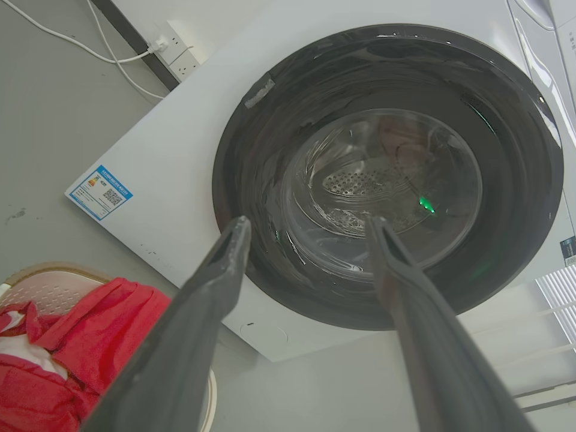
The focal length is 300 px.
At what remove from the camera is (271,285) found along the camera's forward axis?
0.530m

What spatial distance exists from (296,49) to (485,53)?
21.3 centimetres

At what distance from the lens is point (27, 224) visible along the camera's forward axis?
1.690ft

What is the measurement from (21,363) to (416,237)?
0.585m

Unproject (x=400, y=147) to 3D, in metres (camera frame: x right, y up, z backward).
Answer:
(0.167, 0.102, -0.424)

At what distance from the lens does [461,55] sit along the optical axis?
298mm

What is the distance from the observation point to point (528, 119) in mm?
318

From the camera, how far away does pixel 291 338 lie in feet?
2.294

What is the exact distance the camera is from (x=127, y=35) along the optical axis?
3.180ft

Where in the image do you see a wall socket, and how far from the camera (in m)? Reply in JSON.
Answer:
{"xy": [180, 50], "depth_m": 0.944}

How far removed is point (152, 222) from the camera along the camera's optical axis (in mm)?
555

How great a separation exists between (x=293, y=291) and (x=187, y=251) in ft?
0.714

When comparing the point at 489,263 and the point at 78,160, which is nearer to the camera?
the point at 489,263

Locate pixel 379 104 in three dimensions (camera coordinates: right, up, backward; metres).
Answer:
(0.116, 0.143, -0.364)

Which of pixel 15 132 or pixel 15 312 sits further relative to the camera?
pixel 15 132

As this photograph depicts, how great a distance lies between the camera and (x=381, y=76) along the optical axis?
334 millimetres

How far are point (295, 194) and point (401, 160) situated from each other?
17.5 cm

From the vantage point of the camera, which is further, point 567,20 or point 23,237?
point 23,237

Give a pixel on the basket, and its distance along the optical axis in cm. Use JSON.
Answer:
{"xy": [52, 290], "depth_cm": 41.4}
